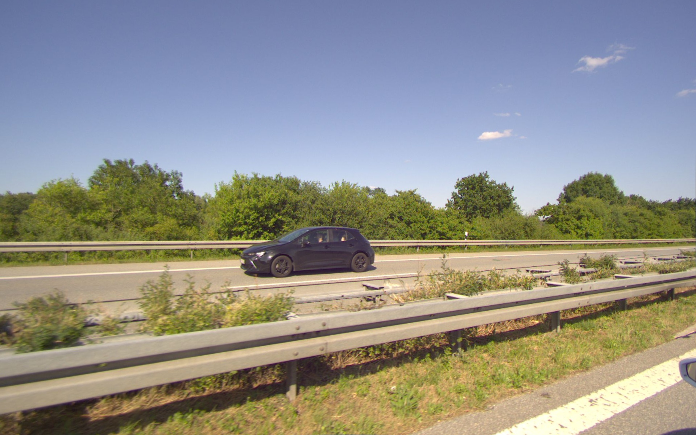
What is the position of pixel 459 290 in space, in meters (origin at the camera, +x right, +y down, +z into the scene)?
(1.30, 0.81, 4.24)

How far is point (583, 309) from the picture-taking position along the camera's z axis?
20.0ft

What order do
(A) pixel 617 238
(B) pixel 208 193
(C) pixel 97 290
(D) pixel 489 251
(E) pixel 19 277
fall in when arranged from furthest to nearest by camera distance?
1. (A) pixel 617 238
2. (B) pixel 208 193
3. (D) pixel 489 251
4. (E) pixel 19 277
5. (C) pixel 97 290

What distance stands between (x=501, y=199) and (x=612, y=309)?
43.1m

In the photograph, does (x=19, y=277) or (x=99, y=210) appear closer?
(x=19, y=277)

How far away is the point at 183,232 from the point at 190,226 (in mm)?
724

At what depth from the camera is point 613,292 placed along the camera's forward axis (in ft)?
17.2

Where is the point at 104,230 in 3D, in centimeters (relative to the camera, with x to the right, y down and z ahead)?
(-1162, 46, 1689)

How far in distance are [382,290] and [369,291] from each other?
217 millimetres

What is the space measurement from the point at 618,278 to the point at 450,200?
4508cm

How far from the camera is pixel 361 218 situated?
2264cm

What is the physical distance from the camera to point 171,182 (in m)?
29.6

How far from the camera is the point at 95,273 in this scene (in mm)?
9884

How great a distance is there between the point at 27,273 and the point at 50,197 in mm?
10501

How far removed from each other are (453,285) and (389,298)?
875mm

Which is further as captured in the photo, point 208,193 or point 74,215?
point 208,193

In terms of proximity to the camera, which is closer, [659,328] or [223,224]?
[659,328]

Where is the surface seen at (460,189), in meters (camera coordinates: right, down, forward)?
(15.60, -4.14, 50.50)

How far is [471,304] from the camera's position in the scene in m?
3.70

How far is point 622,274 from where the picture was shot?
19.6 feet

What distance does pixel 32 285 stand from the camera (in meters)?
8.16

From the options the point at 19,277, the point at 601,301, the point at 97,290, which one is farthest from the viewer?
the point at 19,277

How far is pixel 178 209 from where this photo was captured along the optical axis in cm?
1899
